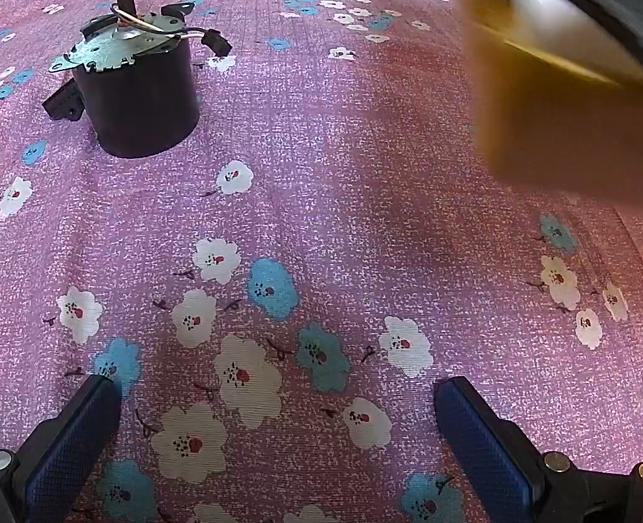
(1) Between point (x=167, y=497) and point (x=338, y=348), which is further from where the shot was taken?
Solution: point (x=338, y=348)
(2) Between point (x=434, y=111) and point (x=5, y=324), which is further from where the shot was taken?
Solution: point (x=434, y=111)
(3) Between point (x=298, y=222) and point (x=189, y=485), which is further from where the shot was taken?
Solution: point (x=298, y=222)
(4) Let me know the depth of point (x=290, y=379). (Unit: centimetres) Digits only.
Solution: 11.5
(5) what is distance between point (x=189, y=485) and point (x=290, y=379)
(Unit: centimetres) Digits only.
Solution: 4.6
